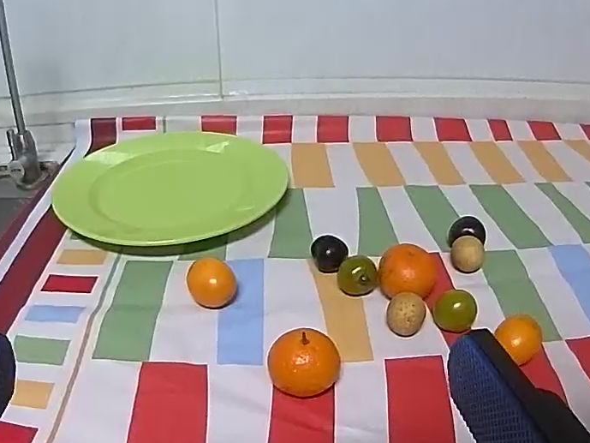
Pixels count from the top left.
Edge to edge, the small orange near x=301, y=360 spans 41 millimeters.
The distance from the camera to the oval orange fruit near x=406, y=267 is 333 millimeters.
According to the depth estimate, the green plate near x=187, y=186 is 508 millimeters from the camera.
